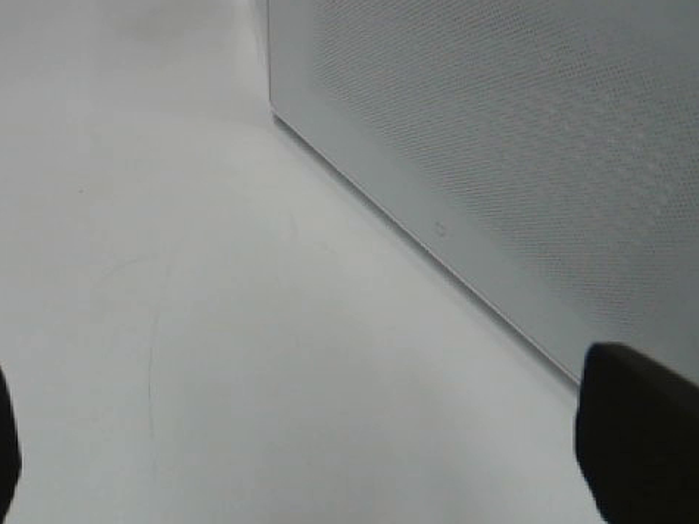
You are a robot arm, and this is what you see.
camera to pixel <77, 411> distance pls The camera is 0.373m from pixel <77, 411>.
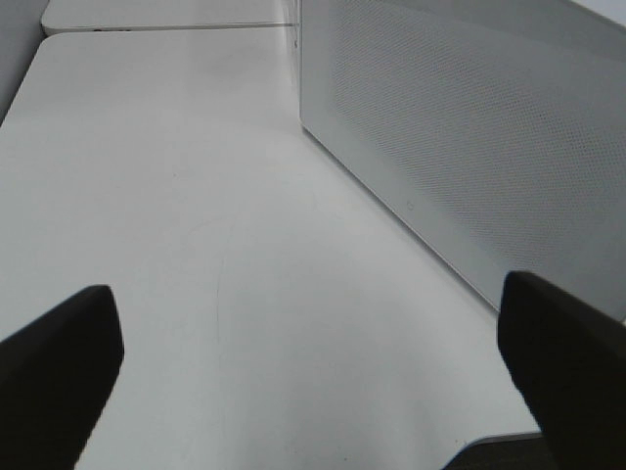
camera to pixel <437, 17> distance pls The camera is 0.325m from pixel <437, 17>.
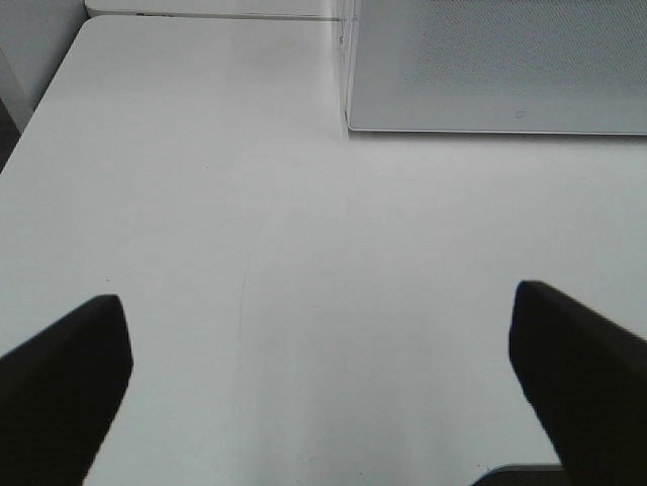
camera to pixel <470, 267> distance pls The camera is 0.423m from pixel <470, 267>.
